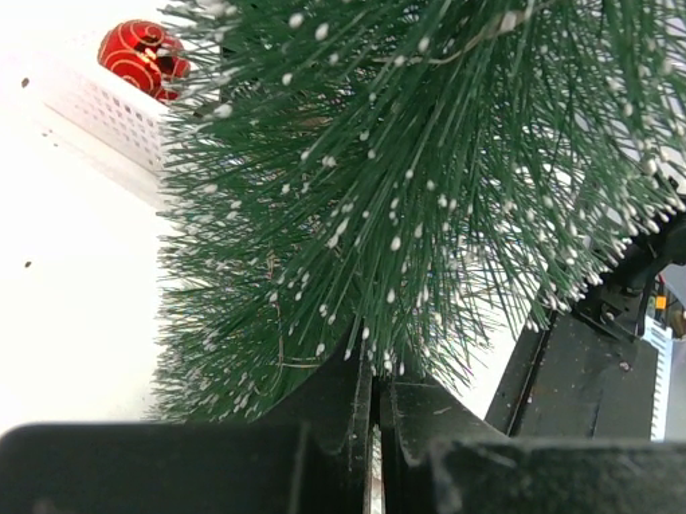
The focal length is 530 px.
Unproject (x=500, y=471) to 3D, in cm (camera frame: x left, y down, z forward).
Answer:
(-1.0, 1.3, 3.1)

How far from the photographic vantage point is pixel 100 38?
56.8 centimetres

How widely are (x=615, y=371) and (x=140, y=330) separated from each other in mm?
422

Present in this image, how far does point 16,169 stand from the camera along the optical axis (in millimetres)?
428

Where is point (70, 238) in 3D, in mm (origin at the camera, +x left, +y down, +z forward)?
(204, -14, 402)

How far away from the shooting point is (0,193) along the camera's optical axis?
1.338 ft

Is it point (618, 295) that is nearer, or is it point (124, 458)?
point (124, 458)

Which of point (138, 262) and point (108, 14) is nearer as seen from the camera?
point (138, 262)

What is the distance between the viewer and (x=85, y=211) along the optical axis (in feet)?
1.384

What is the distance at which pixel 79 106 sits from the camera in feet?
1.508

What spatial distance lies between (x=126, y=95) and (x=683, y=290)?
64.1 centimetres

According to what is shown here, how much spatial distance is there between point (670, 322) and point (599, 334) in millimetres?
122

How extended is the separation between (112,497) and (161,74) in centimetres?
49.9

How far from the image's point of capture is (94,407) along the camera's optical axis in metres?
0.329

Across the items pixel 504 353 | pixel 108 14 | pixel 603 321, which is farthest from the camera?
pixel 108 14

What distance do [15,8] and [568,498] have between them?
0.685m

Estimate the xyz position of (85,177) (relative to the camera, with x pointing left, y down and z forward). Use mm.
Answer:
(212, -65, 443)

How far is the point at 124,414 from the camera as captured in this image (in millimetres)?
332

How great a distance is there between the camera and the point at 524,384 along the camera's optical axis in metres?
0.447

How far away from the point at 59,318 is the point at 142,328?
0.053 m

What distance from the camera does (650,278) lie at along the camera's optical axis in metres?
0.544

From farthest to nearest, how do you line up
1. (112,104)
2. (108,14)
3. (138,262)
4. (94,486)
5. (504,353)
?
(108,14), (504,353), (112,104), (138,262), (94,486)
